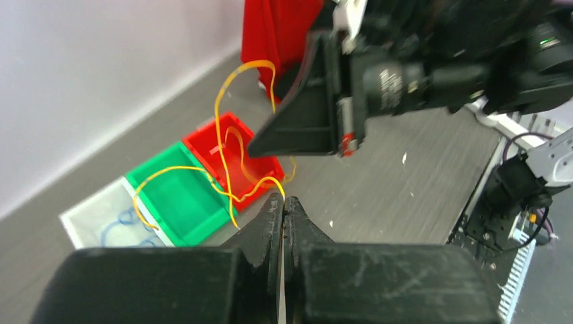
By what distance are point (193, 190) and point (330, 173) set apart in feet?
0.96

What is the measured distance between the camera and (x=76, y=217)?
50.9cm

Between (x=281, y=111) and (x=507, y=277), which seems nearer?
(x=281, y=111)

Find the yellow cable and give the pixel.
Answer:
(219,143)

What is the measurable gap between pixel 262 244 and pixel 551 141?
55.5 centimetres

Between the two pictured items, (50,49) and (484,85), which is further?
(50,49)

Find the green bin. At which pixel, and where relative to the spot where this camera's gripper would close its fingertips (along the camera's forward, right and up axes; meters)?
(152, 165), offset (0.409, -0.255, 0.014)

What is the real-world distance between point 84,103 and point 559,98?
746 mm

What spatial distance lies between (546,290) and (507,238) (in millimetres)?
98

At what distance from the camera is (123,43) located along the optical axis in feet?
1.98

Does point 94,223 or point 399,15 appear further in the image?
point 94,223

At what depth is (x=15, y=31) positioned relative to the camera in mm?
460

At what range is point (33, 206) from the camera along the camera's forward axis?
59.1 centimetres

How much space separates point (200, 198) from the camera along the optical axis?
23.58 inches

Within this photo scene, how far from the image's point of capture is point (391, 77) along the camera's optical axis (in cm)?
22.7

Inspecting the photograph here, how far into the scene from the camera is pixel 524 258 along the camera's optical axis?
1.759 feet

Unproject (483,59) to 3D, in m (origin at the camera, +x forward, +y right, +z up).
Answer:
(0.224, 0.153, 0.081)

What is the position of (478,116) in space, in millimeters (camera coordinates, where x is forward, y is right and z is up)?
(713, 474, 117)

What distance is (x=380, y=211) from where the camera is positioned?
58.8 centimetres
